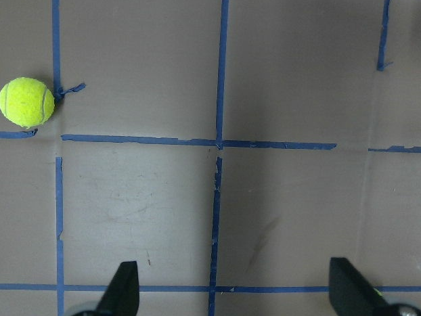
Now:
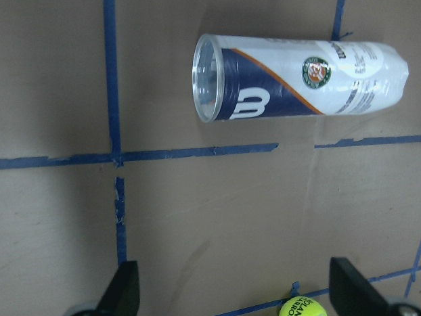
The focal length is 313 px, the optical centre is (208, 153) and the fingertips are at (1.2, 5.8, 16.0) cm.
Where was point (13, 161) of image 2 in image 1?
[158, 139]
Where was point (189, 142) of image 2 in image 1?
[268, 137]
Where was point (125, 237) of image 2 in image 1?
[219, 202]
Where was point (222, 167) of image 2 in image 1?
[291, 158]
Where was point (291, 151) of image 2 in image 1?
[348, 151]
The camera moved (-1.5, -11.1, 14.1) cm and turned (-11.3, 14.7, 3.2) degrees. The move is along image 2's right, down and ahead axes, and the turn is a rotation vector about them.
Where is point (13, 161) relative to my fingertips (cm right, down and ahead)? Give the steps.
Same point in image 1: (158, 139)
Lens distortion: small
With the camera's turn undone = (158, 139) rotated by (11.3, -14.7, -3.2) degrees = (64, 77)
Shift in y = 77 - 161 = -84 px
Pixels from centre = 77 - 153 = -76 px
Depth = (focal length * move down - pixels from centre * move ahead) / shift = (313 * (-11.1) - (-76) * 14.1) / (-84) = (-3474.3 - (-1071.6)) / (-84) = -2402.7 / (-84) = 28.6 cm
Right of the camera = (x - centre x) * depth / focal length = (13 - 208) * 28.6 / 313 = -17.8 cm
Down from the camera = (y - centre y) * depth / focal length = (161 - 153) * 28.6 / 313 = 0.7 cm
Offset = (right, down, depth) - fingertips = (-17.8, 0.7, 28.6) - (1.2, 5.8, 16.0) = (-19.0, -5.1, 12.6) cm
Between the fingers? no
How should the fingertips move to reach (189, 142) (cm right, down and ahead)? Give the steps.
Same point in image 1: (268, 137)
Lens distortion: small
With the camera's turn undone = (268, 137) rotated by (11.3, -14.7, -3.2) degrees = (185, 73)
Shift in y = 73 - 142 = -69 px
Pixels from centre = 73 - 153 = -80 px
Depth = (focal length * move down - pixels from centre * move ahead) / shift = (313 * (-11.1) - (-80) * 14.1) / (-69) = (-3474.3 - (-1128)) / (-69) = -2346.3 / (-69) = 34.0 cm
Right of the camera = (x - centre x) * depth / focal length = (189 - 208) * 34.0 / 313 = -2.1 cm
Down from the camera = (y - centre y) * depth / focal length = (142 - 153) * 34.0 / 313 = -1.2 cm
Offset = (right, down, depth) - fingertips = (-2.1, -1.2, 34.0) - (1.2, 5.8, 16.0) = (-3.3, -7.0, 18.0) cm
Between the fingers? no
